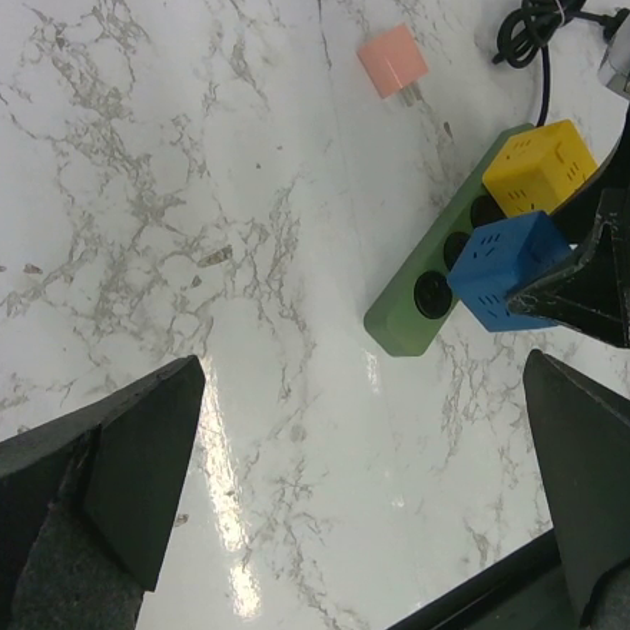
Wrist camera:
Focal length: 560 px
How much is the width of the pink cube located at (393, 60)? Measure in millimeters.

43 mm, roughly.

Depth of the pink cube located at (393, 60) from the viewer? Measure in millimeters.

It's about 427 mm away.

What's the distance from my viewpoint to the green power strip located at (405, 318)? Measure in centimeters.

The camera is 41.6 cm from the green power strip located at (405, 318).

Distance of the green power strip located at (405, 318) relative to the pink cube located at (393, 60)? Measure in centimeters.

I'd say 19.7 cm.

